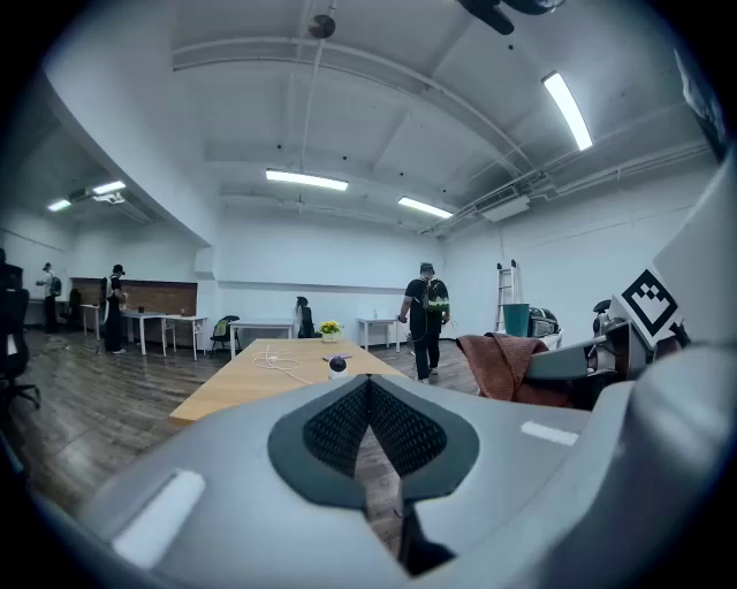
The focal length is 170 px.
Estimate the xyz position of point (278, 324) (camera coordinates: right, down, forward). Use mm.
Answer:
(-1355, 525, 2444)

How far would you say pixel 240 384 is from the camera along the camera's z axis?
513 millimetres

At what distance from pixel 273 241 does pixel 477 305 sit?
15.768 ft

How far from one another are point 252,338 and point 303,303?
4.496ft

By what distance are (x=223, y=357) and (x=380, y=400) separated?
3.715 metres

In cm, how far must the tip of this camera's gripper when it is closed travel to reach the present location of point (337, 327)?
133.3

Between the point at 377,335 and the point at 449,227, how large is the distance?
352.5 cm

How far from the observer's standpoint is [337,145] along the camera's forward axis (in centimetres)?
219.7

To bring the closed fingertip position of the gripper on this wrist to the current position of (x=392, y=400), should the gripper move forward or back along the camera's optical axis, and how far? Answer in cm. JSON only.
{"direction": "back", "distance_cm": 2.4}

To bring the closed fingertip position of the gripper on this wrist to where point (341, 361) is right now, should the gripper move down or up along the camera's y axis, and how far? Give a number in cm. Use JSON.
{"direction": "down", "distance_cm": 20.5}

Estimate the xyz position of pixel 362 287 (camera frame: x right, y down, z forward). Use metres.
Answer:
(-0.125, -0.081, 3.993)

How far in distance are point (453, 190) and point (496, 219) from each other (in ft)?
3.752

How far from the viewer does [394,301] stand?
4.289 metres

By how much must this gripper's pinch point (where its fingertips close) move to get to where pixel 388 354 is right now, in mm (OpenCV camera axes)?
(422, 1265, 3302)

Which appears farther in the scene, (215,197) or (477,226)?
(477,226)

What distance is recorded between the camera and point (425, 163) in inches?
100.69

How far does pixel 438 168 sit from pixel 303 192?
2585 mm

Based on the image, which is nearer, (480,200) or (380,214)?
(480,200)

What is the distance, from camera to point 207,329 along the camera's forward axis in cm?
258.5

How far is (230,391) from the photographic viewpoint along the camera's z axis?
17.78 inches

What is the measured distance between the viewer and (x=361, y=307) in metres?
3.967

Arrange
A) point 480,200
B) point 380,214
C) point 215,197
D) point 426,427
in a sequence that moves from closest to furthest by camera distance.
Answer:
point 426,427 < point 215,197 < point 480,200 < point 380,214

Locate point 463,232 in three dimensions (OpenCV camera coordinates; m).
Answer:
(2.604, -1.568, 4.256)

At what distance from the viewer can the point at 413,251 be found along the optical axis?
4545 mm

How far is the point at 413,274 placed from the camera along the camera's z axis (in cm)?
450.9

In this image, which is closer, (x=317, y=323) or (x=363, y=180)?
(x=363, y=180)

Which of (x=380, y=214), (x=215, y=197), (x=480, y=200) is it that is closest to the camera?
(x=215, y=197)
